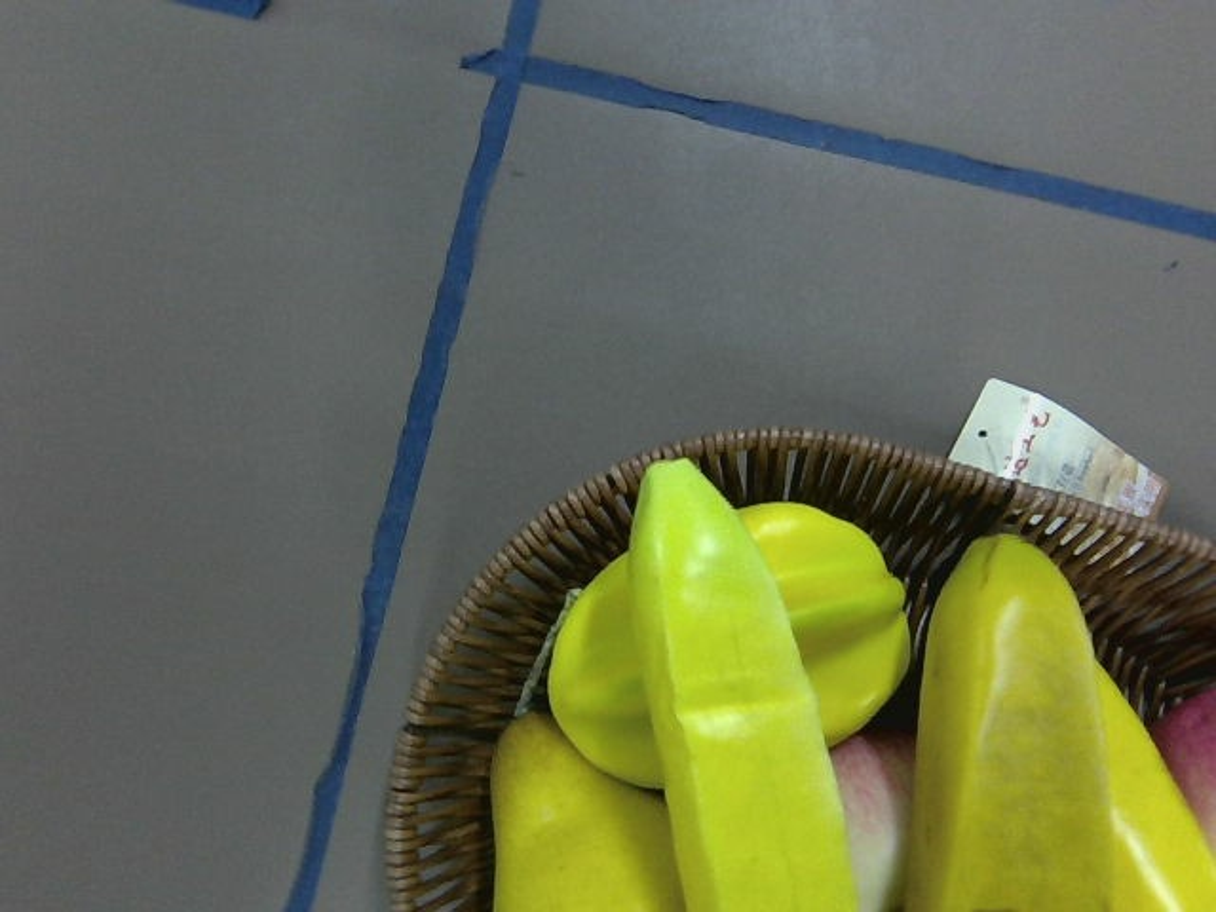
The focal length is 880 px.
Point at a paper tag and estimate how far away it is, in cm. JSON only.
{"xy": [1019, 436], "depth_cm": 29.7}
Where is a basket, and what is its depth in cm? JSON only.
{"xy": [1142, 578], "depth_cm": 27.0}
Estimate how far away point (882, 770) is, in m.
0.233
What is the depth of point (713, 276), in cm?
30.5
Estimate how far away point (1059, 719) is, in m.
0.202
